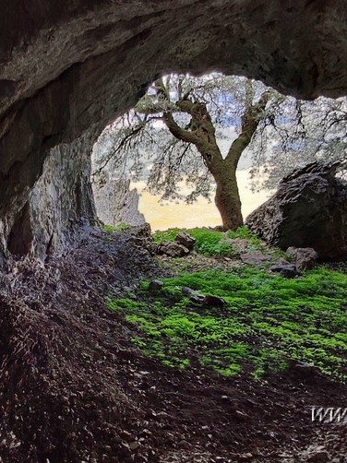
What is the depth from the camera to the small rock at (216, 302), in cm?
624.2
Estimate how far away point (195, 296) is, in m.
6.410
